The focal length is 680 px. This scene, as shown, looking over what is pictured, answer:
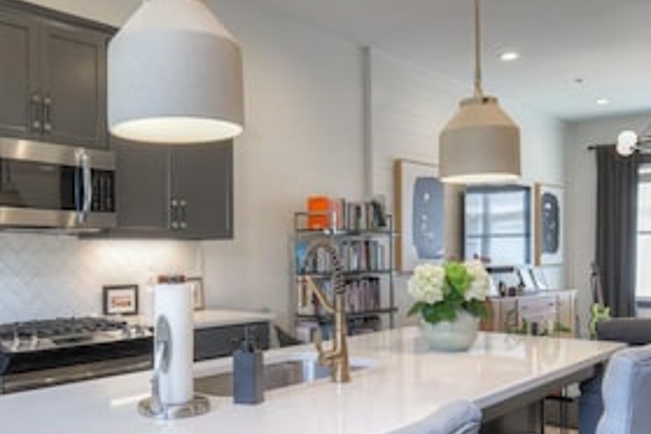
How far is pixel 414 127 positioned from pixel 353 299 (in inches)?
82.1

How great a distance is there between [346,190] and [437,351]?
3114 millimetres

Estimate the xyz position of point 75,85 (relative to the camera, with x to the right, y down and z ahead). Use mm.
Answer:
(-1269, -661, 3361)

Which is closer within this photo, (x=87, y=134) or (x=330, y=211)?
(x=87, y=134)

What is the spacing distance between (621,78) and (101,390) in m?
6.76

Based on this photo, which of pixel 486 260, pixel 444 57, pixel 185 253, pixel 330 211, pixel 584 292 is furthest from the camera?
pixel 584 292

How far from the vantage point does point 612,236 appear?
898cm

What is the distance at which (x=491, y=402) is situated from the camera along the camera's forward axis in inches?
73.1

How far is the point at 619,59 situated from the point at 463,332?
4.80 meters

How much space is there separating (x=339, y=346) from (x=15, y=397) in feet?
3.12

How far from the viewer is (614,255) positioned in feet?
29.2

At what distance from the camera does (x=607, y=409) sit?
5.92 ft

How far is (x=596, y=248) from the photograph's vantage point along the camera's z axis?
30.1ft

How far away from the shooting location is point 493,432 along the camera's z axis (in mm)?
2424

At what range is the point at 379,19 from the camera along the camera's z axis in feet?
17.4

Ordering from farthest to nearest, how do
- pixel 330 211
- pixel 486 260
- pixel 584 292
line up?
pixel 584 292 > pixel 486 260 > pixel 330 211

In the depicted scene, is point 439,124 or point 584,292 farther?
point 584,292

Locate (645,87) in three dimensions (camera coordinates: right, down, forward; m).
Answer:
(3.36, -1.35, 7.69)

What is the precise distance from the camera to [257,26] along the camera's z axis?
487 centimetres

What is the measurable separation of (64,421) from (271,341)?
8.74 ft

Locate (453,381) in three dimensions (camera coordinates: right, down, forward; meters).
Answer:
(0.38, 0.50, 2.07)

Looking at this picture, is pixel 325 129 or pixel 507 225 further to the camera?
pixel 507 225

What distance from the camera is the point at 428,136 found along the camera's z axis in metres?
6.82
